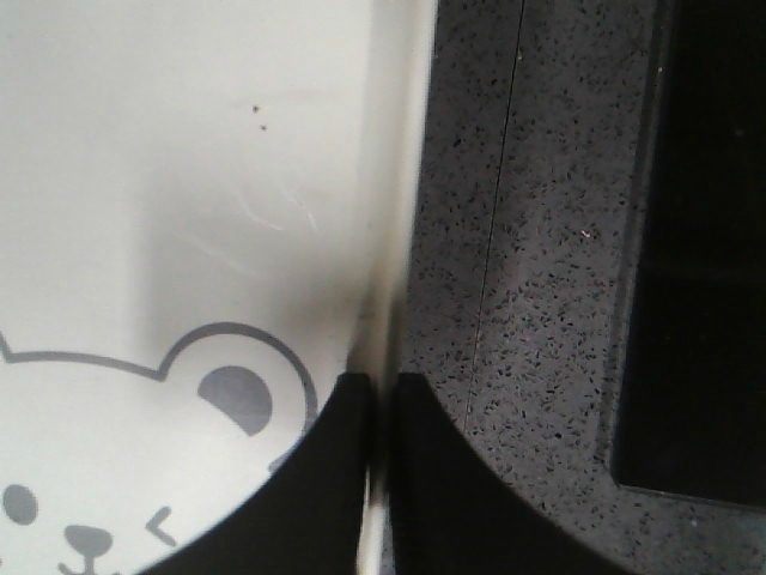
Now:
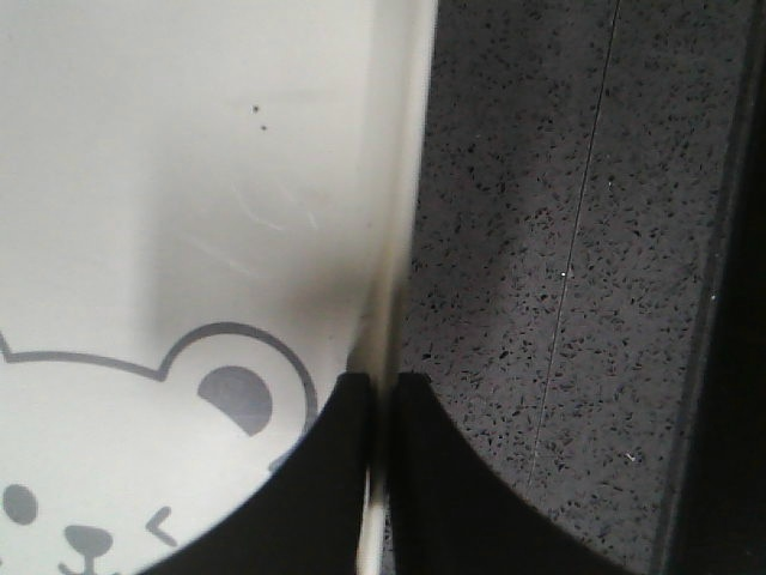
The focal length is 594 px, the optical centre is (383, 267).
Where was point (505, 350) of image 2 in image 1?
[459, 140]
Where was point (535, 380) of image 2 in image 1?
[489, 167]
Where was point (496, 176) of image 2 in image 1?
out of view
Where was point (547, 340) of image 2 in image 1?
[500, 127]
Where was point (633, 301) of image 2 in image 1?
[583, 82]
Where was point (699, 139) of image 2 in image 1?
out of view
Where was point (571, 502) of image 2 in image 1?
[529, 285]
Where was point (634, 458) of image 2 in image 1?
[590, 237]
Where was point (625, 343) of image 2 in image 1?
[576, 124]
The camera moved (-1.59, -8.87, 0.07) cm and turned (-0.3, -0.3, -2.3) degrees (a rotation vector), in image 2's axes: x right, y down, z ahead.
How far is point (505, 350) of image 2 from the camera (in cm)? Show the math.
In image 1: (459, 140)
Lens distortion: small
With the camera's turn undone = (459, 140) rotated by (0.3, 0.3, 2.3) degrees = (467, 140)
Parallax in y = 140 − 350 = -210 px
Pixels from centre = 140 − 267 = -127 px
Depth = (focal length × move down − pixels from centre × move ahead) ÷ parallax = (594 × (-8.87) − (-127) × 0.07) ÷ (-210) = (-5268.78 − (-8.89)) ÷ (-210) = -5259.89 ÷ (-210) = 25.0 cm
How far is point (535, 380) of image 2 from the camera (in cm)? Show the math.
In image 1: (489, 167)
Lens distortion: small
With the camera's turn undone = (489, 167) rotated by (0.3, 0.3, 2.3) degrees = (496, 168)
Parallax in y = 168 − 380 = -212 px
Pixels from centre = 168 − 267 = -99 px
Depth = (focal length × move down − pixels from centre × move ahead) ÷ parallax = (594 × (-8.87) − (-99) × 0.07) ÷ (-212) = (-5268.78 − (-6.93)) ÷ (-212) = -5261.85 ÷ (-212) = 24.8 cm
